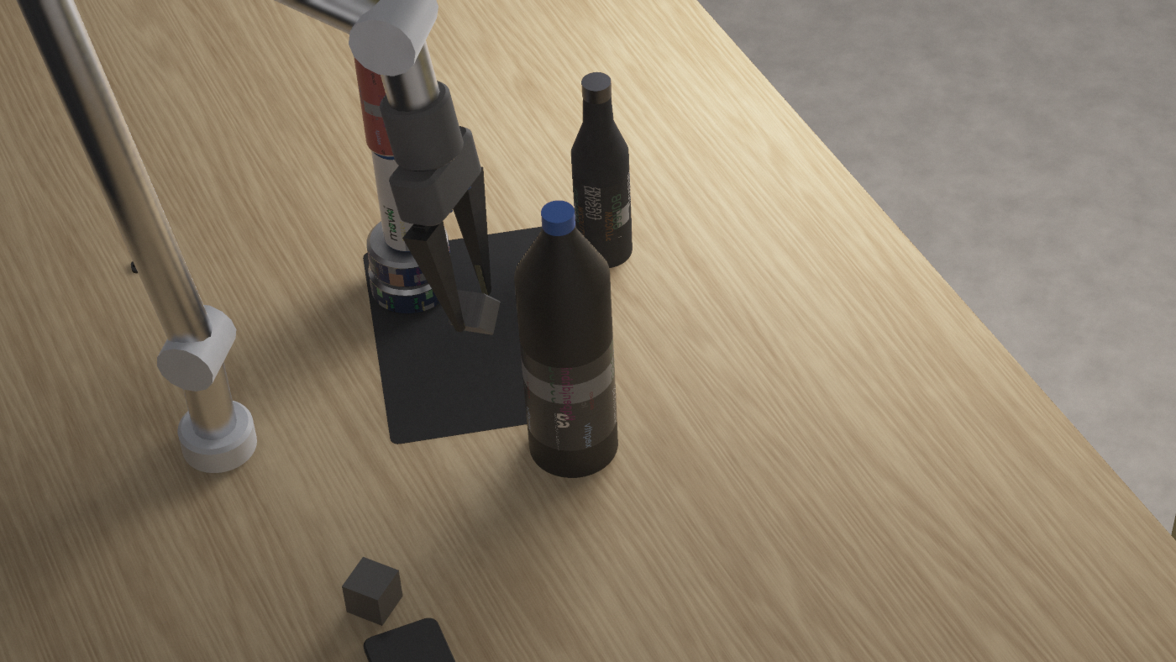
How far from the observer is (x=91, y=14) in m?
2.784

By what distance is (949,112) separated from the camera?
159.31 inches

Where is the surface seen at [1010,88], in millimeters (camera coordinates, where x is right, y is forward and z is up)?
(755, 4086, 433)

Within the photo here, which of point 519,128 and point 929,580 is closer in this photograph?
point 929,580

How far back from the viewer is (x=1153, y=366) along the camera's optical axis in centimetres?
359.6

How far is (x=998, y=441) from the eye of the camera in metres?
2.239

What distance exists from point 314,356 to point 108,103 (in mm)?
470

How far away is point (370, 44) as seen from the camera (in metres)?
1.832

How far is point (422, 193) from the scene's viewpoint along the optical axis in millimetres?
1902

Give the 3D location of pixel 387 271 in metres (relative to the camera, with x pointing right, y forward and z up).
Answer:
(-0.207, 2.360, 0.061)

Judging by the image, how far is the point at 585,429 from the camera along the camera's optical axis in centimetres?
218.2

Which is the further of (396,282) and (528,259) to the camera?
(396,282)

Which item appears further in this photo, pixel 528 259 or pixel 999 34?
pixel 999 34

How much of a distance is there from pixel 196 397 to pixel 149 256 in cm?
18.3

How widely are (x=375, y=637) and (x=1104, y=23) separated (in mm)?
2547

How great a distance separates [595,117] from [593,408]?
1.050 ft

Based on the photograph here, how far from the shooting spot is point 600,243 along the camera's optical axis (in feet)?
7.899
